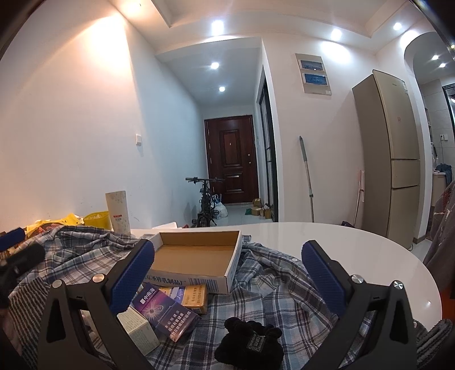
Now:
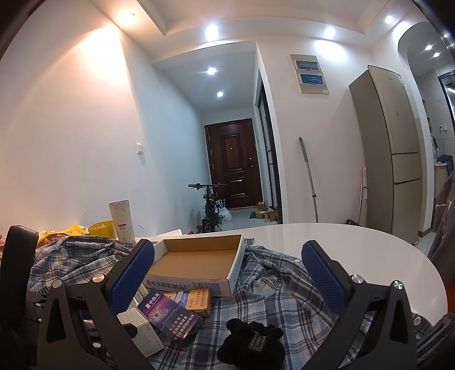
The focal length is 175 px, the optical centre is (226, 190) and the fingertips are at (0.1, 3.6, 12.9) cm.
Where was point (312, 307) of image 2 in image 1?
[310, 308]
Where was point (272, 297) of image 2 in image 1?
[270, 296]
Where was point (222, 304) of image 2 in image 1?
[218, 302]
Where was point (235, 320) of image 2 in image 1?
[233, 319]
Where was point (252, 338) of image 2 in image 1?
[251, 338]
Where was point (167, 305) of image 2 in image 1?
[163, 301]
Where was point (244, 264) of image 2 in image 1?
[241, 261]
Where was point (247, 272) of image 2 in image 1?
[244, 270]
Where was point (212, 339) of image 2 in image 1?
[209, 337]
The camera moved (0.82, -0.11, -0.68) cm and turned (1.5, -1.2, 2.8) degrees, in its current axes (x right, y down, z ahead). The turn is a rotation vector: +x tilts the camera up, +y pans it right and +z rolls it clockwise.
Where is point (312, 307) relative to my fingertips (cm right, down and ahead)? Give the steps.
In image 1: (310, 308)
Lens distortion: too large to triangulate
Depth: about 18.4 cm
Right of the camera: about 12.1 cm
Down from the camera: about 16.6 cm
Offset = (right, down, depth) - fingertips = (12.1, 16.6, 18.4) - (0.1, 3.6, 12.9) = (12.0, 13.0, 5.5) cm
Would the fingertips close on that exact spot? no
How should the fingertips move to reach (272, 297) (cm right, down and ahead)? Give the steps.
In image 1: (270, 296)
Lens distortion: too large to triangulate
Depth: about 23.2 cm
Right of the camera: about 7.3 cm
Down from the camera: about 17.0 cm
Offset = (right, down, depth) - fingertips = (7.3, 17.0, 23.2) - (0.1, 3.6, 12.9) = (7.2, 13.4, 10.3) cm
Would the fingertips close on that exact spot? no
